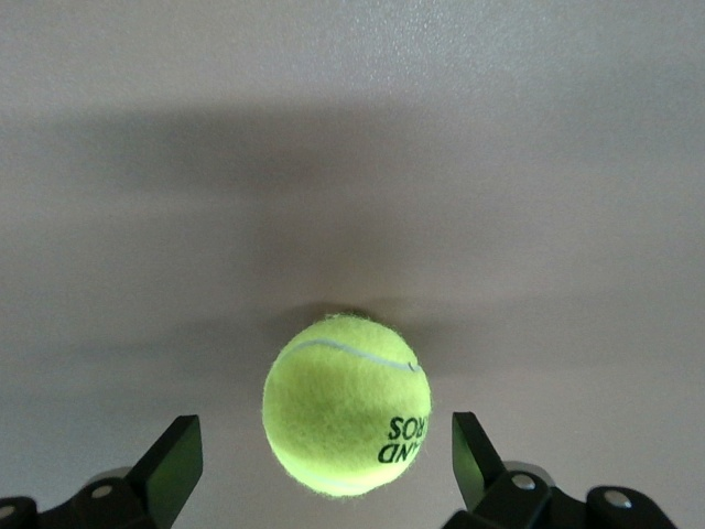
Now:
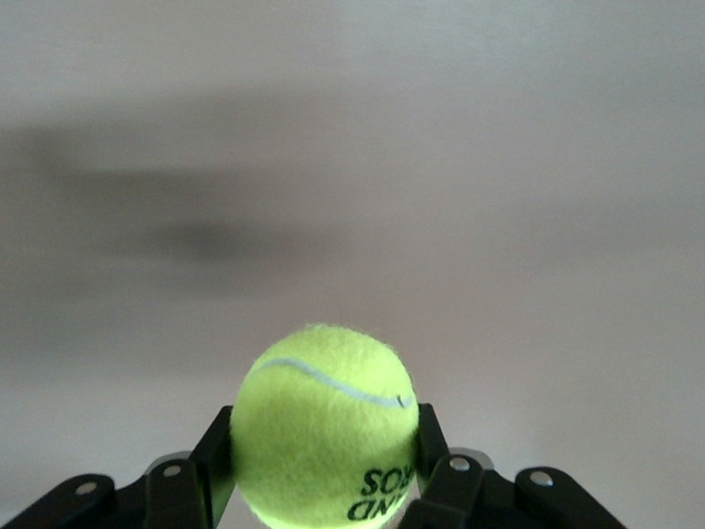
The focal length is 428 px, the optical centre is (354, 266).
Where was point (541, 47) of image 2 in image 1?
[380, 20]
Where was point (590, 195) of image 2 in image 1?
[524, 298]
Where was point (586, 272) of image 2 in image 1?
[534, 426]
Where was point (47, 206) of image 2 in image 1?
out of view
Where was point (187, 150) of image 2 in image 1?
out of view
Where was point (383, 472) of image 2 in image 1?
moved
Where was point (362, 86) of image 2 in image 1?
[40, 110]
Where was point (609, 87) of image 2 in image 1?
[534, 97]
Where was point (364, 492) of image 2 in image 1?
moved
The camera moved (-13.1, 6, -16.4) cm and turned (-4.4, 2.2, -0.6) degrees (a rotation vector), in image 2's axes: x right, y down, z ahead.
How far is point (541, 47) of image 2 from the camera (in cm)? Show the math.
Same point in image 1: (380, 20)
Lens distortion: small
With the camera's turn undone = (380, 20) rotated by (4.4, -2.2, 0.6) degrees = (367, -25)
Shift in x = 367 − 541 = -174 px
Pixels from centre = 367 − 354 = 13 px
Depth = (focal length × move right − pixels from centre × move ahead) ÷ shift = (428 × (-13.1) − 13 × (-16.4)) ÷ (-174) = (-5606.8 − (-213.2)) ÷ (-174) = -5393.6 ÷ (-174) = 31.0 cm
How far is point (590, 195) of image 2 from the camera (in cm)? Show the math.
Same point in image 1: (524, 298)
Lens distortion: small
With the camera's turn undone = (524, 298) rotated by (4.4, -2.2, 0.6) degrees = (505, 267)
Shift in x = 505 − 590 = -85 px
Pixels from centre = 505 − 354 = 151 px
Depth = (focal length × move right − pixels from centre × move ahead) ÷ shift = (428 × (-13.1) − 151 × (-16.4)) ÷ (-85) = (-5606.8 − (-2476.4)) ÷ (-85) = -3130.4 ÷ (-85) = 36.8 cm
